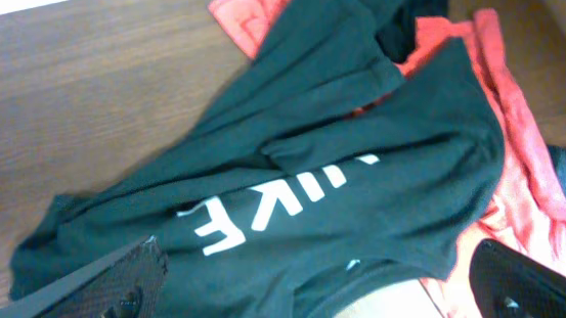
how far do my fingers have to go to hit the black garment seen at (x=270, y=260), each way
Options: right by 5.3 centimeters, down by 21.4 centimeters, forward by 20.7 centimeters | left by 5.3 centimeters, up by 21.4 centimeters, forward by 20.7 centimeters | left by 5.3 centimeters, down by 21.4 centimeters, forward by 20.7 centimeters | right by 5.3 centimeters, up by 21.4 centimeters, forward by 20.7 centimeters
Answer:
left by 5.3 centimeters, down by 21.4 centimeters, forward by 20.7 centimeters
